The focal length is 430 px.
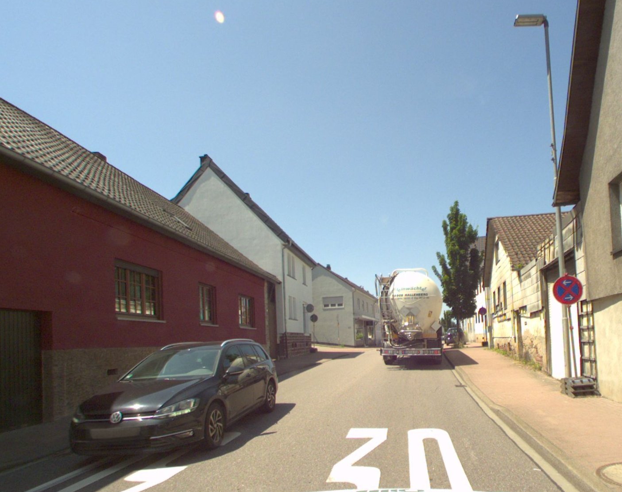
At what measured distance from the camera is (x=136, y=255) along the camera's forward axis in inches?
496

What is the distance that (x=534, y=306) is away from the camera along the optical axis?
12353mm

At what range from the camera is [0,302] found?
8.36 meters

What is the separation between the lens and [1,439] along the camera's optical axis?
7554mm

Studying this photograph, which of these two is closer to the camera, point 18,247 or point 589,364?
point 589,364

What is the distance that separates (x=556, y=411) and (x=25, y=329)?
31.6ft

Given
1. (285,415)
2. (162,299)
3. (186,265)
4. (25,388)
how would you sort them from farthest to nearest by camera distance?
(186,265) > (162,299) > (25,388) > (285,415)

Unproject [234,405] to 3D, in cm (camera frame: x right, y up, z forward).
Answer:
(-113, -238, 646)

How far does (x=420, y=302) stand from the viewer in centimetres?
1548

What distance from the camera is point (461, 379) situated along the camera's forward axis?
11.9 meters

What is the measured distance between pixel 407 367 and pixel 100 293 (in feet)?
35.6

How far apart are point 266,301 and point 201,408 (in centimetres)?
1758

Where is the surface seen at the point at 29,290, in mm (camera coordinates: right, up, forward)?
(-5130, -925, 8994)

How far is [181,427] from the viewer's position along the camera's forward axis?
5.68m

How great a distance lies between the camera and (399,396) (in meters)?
9.25

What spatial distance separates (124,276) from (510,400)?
393 inches

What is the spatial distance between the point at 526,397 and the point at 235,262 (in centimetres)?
1266

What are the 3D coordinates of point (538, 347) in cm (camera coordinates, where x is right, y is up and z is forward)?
(710, -305, 1216)

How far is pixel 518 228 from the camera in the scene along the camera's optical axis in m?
18.6

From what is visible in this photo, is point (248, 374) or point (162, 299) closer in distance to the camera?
point (248, 374)

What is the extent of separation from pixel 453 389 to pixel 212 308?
405 inches

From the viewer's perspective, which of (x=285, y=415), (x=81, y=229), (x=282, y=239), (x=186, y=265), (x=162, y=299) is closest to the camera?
(x=285, y=415)
